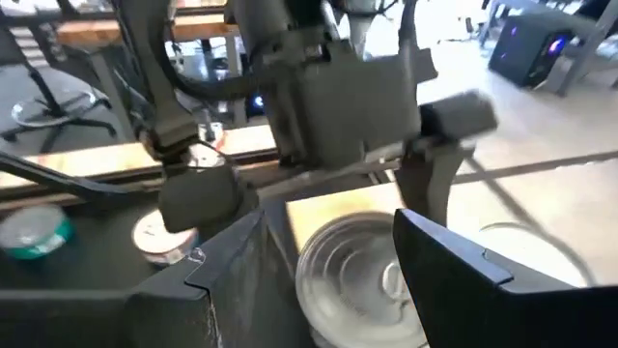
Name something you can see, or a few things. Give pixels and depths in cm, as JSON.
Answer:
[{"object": "silver-lidded can", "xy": [362, 280], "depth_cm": 15.9}, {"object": "light-wood shelf", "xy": [309, 213], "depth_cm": 36.2}, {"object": "black mat", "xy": [87, 256], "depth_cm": 48.4}]

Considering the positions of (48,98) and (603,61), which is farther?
(603,61)

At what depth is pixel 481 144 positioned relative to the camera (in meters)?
2.13

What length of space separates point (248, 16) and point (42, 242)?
514mm

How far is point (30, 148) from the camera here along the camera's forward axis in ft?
6.16

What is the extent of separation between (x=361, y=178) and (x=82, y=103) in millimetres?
2313

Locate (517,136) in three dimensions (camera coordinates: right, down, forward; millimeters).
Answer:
(1469, -258, 2196)

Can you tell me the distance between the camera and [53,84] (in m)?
2.22

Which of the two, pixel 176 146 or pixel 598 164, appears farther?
pixel 598 164

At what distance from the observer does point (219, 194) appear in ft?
0.51

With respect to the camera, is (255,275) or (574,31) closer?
(255,275)

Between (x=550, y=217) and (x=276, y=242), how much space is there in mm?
1753

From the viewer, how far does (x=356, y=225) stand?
0.601 feet

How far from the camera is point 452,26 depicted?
3554mm

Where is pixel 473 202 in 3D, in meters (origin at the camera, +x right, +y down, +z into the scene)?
(0.903, 0.159, 1.712)

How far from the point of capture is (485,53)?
132.24 inches

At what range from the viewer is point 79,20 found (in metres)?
1.32

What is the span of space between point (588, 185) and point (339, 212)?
7.117 ft
